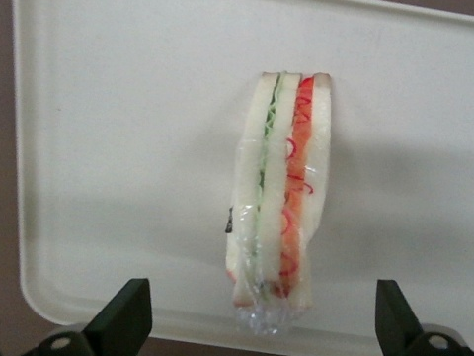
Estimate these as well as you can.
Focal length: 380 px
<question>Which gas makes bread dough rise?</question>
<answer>Carbon dioxide</answer>
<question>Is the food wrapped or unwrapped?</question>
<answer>It is wrapped in clear plastic.</answer>
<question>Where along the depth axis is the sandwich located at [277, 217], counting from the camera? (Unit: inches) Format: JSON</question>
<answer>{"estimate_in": 7.5}</answer>
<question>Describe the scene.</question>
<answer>A sandwich in clear plastic wrap lies on a pale tray with rounded corners and a raised rim. Its layers of white bread, green filling and orange-red filling are visible. Two black gripper fingers show at the bottom of the view, and a brownish surface is visible beyond the tray.</answer>
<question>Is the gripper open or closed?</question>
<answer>Open, fingers wide apart</answer>
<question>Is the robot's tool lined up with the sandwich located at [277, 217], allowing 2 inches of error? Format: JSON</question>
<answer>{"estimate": true}</answer>
